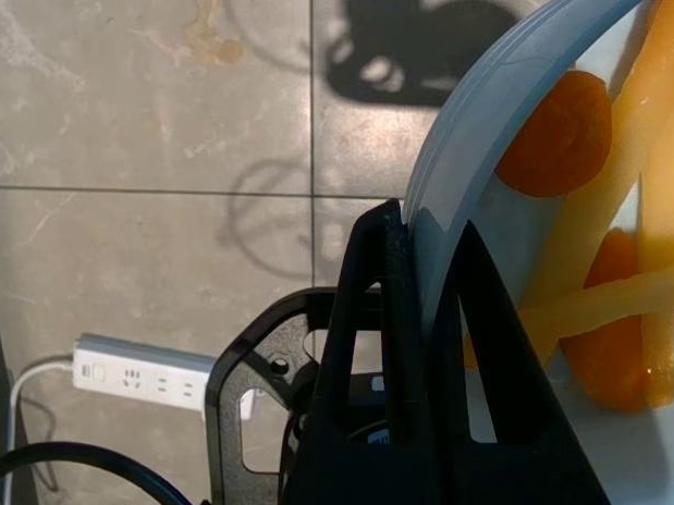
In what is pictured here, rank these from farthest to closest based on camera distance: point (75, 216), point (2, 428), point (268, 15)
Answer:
point (2, 428)
point (75, 216)
point (268, 15)

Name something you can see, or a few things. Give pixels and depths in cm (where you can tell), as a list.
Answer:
- power strip (144, 372): 81.0 cm
- scraps (661, 221)

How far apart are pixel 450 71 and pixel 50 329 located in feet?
1.770

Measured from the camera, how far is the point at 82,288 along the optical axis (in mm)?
809

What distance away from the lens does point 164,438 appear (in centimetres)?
88.3

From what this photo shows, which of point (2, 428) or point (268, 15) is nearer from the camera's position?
point (268, 15)

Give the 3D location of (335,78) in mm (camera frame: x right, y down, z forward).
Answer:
(-1, -171, 700)

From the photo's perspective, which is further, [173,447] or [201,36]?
[173,447]

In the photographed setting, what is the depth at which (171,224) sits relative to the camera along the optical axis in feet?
2.528

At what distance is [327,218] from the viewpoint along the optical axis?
0.753 metres

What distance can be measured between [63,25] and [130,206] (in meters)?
0.191

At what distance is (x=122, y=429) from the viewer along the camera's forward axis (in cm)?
88.1

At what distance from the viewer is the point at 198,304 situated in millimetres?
805

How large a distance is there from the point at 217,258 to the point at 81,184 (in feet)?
0.538

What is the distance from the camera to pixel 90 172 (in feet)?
2.477

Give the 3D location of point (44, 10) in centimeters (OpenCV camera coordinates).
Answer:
(-28.6, -23.6, 69.6)

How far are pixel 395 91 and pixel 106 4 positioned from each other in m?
0.293

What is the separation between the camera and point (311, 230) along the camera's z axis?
0.760m
